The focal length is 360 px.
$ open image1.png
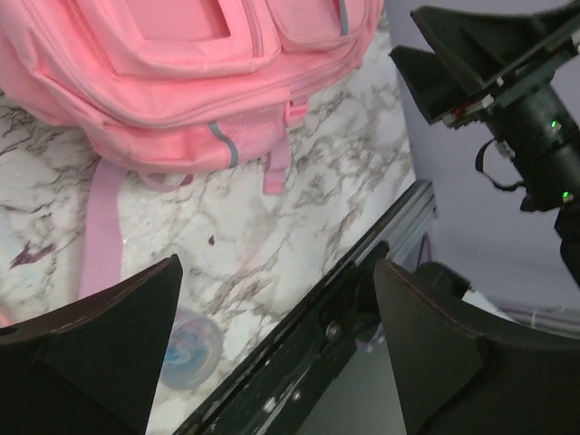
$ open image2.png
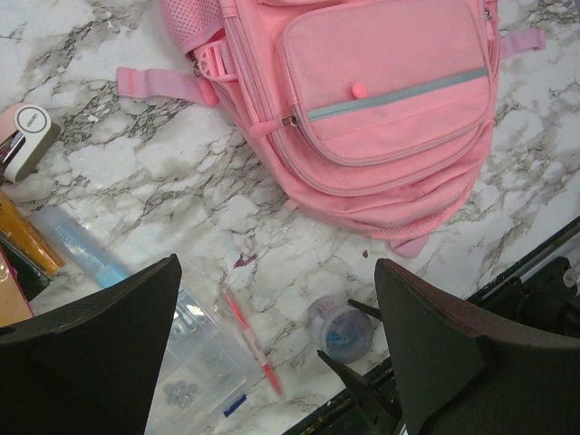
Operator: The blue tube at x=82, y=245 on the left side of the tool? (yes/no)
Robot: yes
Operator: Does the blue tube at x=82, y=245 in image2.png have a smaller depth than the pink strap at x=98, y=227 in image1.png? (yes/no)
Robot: no
